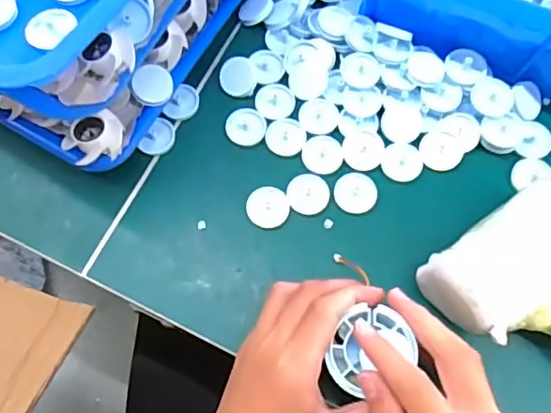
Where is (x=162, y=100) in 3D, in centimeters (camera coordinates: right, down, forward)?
(-8.5, -8.0, 42.0)

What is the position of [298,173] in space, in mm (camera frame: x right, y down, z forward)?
(17, -25, 423)

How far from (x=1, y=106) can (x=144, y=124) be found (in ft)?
0.344

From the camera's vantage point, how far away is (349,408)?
32.5cm

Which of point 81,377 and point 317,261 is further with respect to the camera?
point 81,377

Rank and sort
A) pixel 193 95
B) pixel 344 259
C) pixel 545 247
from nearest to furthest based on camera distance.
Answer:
pixel 545 247
pixel 344 259
pixel 193 95

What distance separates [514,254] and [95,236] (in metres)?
0.292

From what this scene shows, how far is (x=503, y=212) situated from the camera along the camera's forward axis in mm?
371

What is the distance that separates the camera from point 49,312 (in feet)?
1.499

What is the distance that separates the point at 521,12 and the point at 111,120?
301mm

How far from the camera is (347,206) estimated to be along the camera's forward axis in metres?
0.416

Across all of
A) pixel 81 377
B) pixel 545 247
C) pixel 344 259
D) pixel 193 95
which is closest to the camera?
pixel 545 247

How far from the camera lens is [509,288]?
0.350m

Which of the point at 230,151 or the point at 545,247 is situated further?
the point at 230,151

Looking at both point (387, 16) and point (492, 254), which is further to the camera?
point (387, 16)

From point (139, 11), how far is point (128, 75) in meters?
0.043

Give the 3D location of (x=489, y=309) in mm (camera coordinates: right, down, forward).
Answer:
(134, 64, 348)

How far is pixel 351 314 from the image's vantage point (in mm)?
341

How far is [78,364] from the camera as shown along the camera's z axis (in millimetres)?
1055

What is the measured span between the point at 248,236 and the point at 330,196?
69 mm

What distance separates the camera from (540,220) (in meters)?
0.359

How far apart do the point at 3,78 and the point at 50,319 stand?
8.79 inches

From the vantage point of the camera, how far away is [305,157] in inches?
16.78
